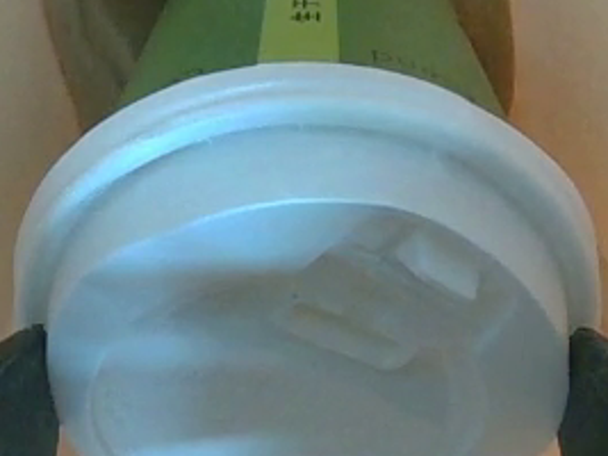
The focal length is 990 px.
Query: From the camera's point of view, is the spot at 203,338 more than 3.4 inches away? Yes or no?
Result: Yes
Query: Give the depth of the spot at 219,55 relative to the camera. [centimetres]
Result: Approximately 14.3 centimetres
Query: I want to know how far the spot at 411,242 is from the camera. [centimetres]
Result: Approximately 12.1 centimetres
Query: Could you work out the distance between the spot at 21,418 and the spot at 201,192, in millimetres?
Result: Approximately 38 millimetres
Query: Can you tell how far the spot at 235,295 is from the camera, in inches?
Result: Approximately 4.9 inches
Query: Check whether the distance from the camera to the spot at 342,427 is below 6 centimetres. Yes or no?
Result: No
